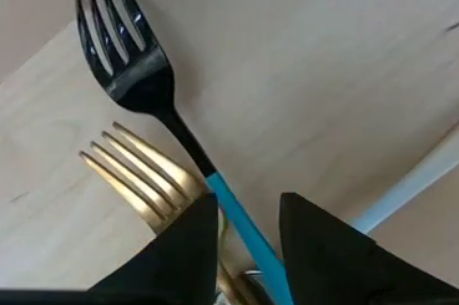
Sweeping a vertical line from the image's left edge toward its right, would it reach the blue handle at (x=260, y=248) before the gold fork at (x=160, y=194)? no
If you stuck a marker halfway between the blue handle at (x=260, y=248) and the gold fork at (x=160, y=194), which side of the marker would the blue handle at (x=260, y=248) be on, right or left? right
